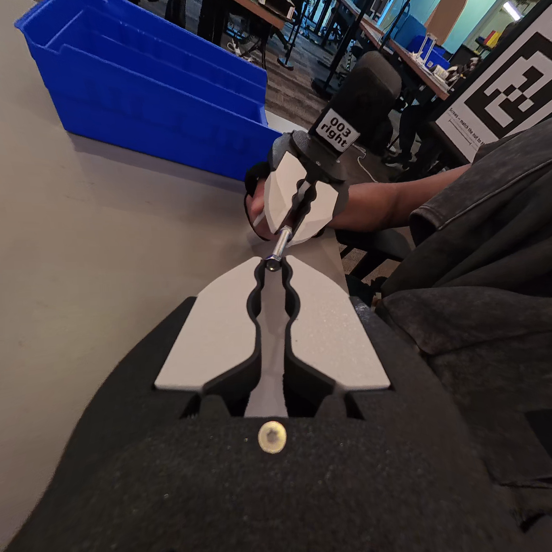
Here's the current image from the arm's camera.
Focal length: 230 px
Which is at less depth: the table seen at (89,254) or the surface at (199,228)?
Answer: The table seen at (89,254), I think.
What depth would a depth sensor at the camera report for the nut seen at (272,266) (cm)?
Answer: The depth is 14.2cm.
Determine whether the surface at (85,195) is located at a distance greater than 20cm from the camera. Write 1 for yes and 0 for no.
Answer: 1
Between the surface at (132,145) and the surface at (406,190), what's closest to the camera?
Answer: the surface at (132,145)
